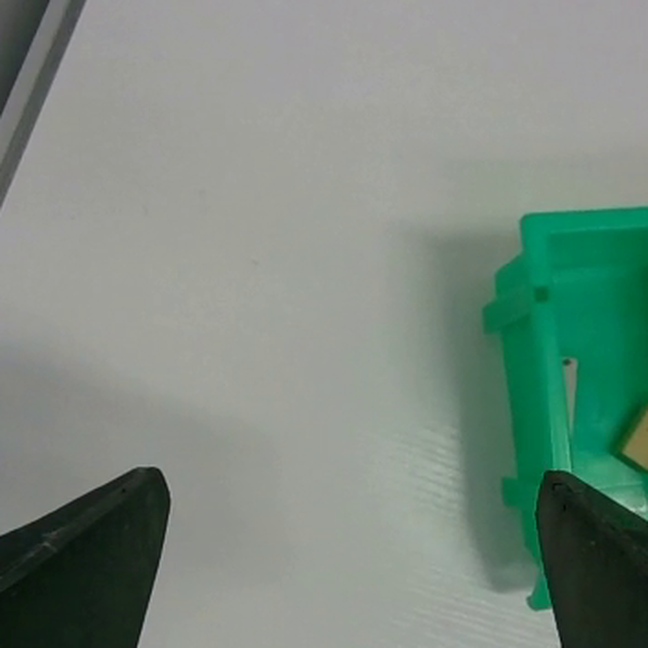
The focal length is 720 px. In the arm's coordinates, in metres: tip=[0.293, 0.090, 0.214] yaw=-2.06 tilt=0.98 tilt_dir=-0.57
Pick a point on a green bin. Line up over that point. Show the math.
Green bin: pixel (647, 226)
Going straight down, the gripper lands at: (316, 477)
Error right in the picture: about 0.137 m
Error up in the picture: about 0.106 m
Picture right, in the arm's axes = (cos(yaw), sin(yaw)) = (cos(-2.06), sin(-2.06)) = (-0.470, -0.883)
Picture up, in the arm's axes = (-sin(yaw), cos(yaw)) = (0.883, -0.470)
Move = error right * picture right + error up * picture up = 0.137 * (-0.470, -0.883) + 0.106 * (0.883, -0.470) = (0.029, -0.171) m
Goal = tip + move = (0.293, 0.090) + (0.029, -0.171) = (0.322, -0.081) m
Distance to move = sqrt(0.029^2 + (-0.171)^2) = 0.173 m
Lined up already (within 0.02 m)? 0.173 >= 0.02, so no
